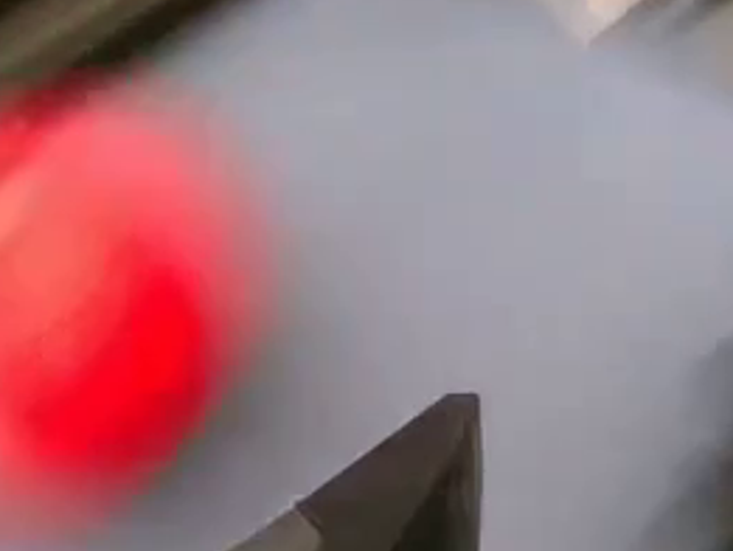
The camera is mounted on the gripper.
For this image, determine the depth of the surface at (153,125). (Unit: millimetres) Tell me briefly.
It's about 282 millimeters away.

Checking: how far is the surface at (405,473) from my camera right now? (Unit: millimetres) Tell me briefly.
About 84 millimeters.

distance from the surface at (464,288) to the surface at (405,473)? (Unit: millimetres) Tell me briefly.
Around 142 millimeters.

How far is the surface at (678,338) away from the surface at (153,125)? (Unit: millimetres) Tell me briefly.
~166 millimeters

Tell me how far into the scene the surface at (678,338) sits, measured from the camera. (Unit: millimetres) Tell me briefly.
200 millimeters from the camera.

